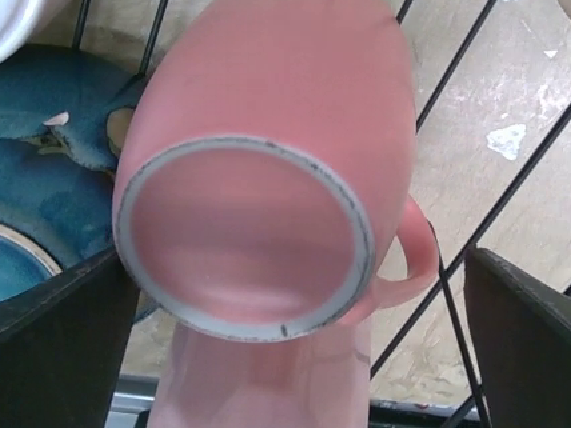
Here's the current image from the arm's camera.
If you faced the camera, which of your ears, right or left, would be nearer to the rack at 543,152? Left.
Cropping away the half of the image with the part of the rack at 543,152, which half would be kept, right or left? Left.
